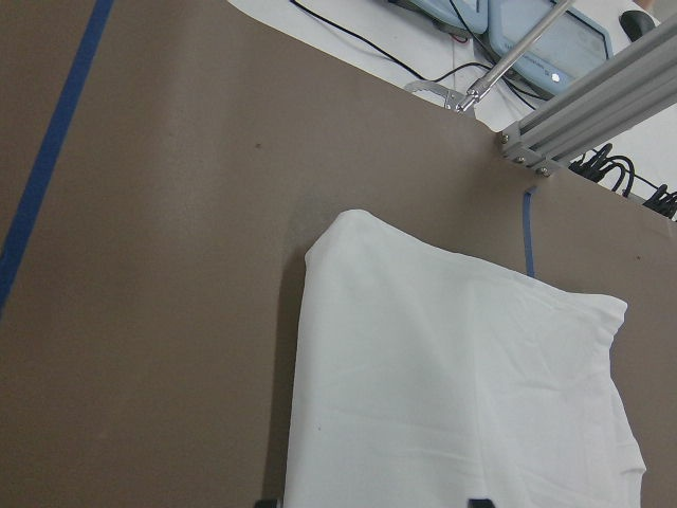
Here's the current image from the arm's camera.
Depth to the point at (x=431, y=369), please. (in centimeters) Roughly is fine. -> approx. 37 centimeters
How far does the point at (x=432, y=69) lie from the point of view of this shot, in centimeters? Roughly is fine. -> approx. 67 centimeters
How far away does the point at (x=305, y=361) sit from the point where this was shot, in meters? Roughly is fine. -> approx. 0.32 meters
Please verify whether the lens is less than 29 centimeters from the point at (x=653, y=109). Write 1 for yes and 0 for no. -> 0
